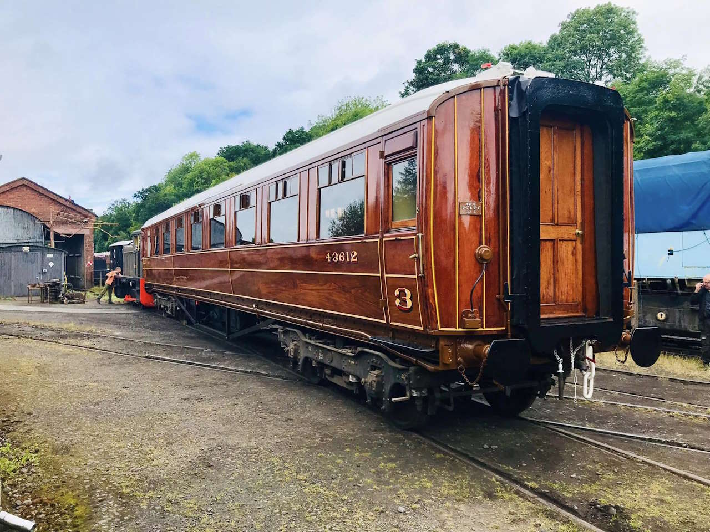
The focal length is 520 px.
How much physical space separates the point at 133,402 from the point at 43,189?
1348 inches

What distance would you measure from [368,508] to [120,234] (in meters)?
68.4

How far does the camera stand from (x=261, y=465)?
14.6 ft

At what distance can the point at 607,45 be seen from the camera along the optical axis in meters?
43.1

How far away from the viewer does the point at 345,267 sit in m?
5.68

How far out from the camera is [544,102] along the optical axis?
4.41 m

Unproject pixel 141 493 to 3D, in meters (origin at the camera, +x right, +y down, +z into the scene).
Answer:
(-1.63, 1.74, 3.95)

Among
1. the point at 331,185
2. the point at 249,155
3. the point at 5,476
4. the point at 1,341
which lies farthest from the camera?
the point at 249,155

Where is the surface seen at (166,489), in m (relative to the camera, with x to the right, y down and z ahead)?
(-1.47, 1.74, 4.02)

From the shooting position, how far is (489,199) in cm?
443

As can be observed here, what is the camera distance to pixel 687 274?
874 cm

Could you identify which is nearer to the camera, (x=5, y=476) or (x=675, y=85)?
(x=5, y=476)

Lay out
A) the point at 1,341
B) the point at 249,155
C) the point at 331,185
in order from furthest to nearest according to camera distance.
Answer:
the point at 249,155, the point at 1,341, the point at 331,185

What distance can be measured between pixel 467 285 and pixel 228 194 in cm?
620

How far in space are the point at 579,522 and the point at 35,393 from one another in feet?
21.4

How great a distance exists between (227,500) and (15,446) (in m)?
2.46

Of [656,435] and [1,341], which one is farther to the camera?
[1,341]

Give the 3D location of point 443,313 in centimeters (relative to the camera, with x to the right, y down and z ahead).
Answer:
(73, 39, 429)

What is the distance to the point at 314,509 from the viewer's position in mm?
3701

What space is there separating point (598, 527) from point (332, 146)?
4.63m

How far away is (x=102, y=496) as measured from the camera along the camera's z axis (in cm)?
389

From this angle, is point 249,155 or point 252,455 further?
point 249,155

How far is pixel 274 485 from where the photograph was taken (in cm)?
408
